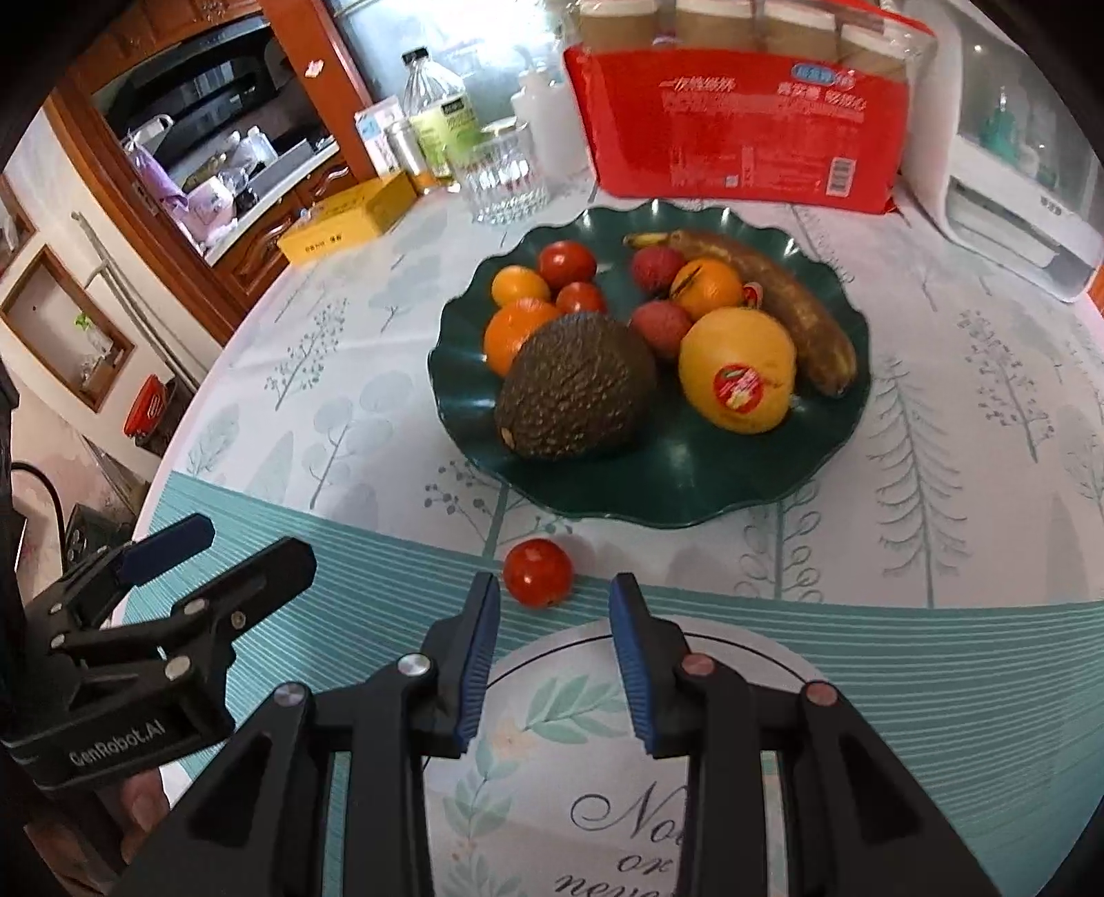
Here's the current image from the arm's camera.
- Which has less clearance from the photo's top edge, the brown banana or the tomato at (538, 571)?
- The brown banana.
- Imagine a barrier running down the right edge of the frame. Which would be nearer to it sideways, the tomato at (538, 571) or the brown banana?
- The brown banana.
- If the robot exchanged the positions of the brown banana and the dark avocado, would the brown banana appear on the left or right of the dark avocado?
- Left.
